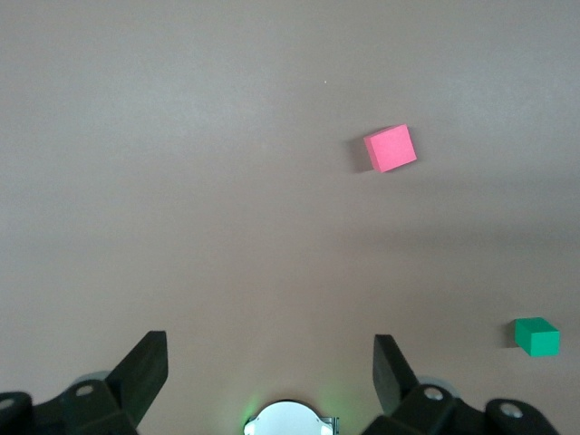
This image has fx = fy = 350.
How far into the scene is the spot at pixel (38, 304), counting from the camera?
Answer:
28.0 in
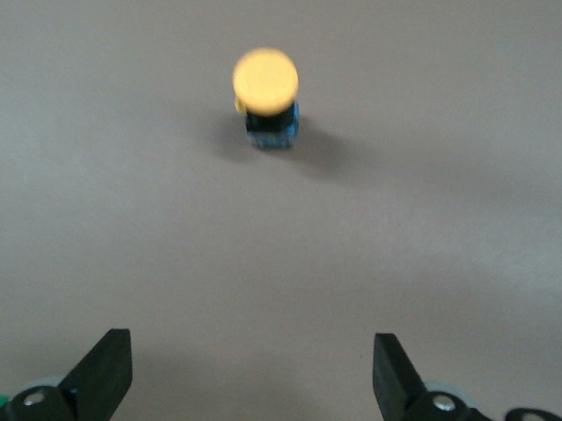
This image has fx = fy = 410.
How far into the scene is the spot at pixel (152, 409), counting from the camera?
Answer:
10.6 in
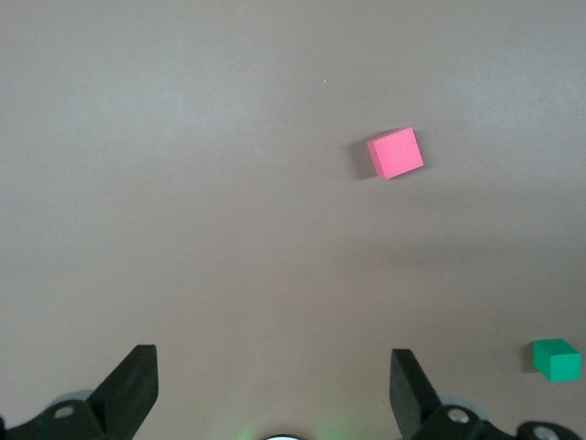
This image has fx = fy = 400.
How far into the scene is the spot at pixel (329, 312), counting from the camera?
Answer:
27.2 in
